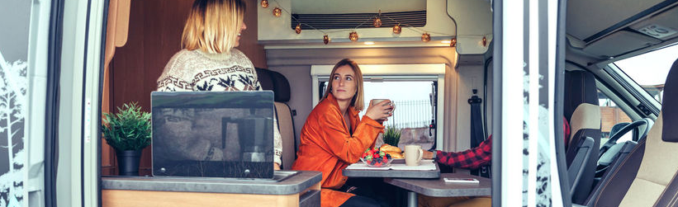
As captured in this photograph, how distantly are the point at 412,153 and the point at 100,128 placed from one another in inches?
58.3

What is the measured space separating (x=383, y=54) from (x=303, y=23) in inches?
27.1

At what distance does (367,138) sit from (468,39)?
5.05 feet

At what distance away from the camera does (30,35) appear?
4.17 feet

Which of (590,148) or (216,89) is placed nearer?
(216,89)

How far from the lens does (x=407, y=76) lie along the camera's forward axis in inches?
160

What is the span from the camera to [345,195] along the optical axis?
94.6 inches

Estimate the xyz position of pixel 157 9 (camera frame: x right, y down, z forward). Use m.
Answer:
(-0.88, -0.45, 2.44)

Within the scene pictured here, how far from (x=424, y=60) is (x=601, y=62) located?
1295 mm

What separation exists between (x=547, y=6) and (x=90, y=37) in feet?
3.81

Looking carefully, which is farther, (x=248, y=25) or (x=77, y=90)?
(x=248, y=25)

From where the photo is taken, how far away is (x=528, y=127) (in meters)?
1.15

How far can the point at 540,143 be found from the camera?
3.78 feet

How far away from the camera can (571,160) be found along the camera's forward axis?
285cm

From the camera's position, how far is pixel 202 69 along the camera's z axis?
1.75m

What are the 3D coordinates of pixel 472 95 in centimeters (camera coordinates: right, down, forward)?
(107, -7, 409)

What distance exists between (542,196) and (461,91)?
9.77 feet

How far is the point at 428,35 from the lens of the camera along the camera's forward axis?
3801 mm

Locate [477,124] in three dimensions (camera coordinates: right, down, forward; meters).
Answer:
(1.10, 0.16, 4.05)

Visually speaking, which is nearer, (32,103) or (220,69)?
(32,103)

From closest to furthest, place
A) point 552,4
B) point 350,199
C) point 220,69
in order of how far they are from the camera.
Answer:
1. point 552,4
2. point 220,69
3. point 350,199

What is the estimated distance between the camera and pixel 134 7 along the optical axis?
223cm

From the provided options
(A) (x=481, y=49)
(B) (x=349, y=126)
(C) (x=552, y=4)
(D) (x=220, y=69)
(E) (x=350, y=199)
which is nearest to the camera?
(C) (x=552, y=4)
